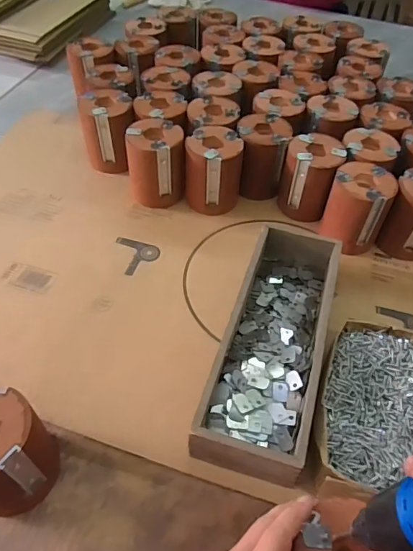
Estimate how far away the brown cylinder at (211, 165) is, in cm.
63.0
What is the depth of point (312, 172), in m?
0.59
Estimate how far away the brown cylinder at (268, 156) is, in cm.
65.9
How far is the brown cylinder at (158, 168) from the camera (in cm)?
63.3
